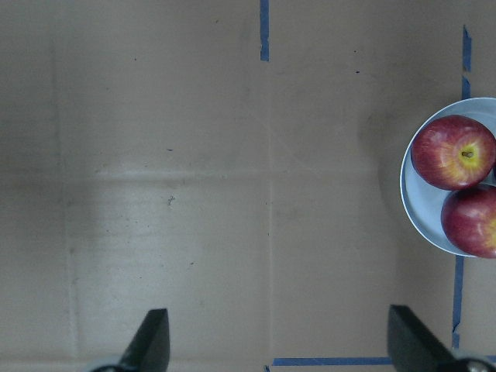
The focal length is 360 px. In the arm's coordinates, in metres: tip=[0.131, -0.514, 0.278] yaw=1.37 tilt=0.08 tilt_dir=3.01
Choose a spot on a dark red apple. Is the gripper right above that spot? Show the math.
Dark red apple: at (453, 149)
Going straight down, the gripper lands at: (263, 228)
Gap right in the image ≈ 0.191 m
Gap up in the image ≈ 0.086 m
Image right, in the arm's axes = (cos(yaw), sin(yaw)) = (cos(1.37), sin(1.37)) = (0.199, 0.980)
Image up, in the arm's axes = (-sin(yaw), cos(yaw)) = (-0.980, 0.199)
Move = gap right × image right + gap up × image up = 0.191 × (0.199, 0.980) + 0.086 × (-0.980, 0.199) = (-0.046, 0.204) m
Goal = tip + move = (0.131, -0.514) + (-0.046, 0.204) = (0.085, -0.310) m
Distance to move = √((-0.046)² + 0.204²) = 0.209 m
Lined up (within 0.02 m)? 0.209 ≥ 0.02, so no
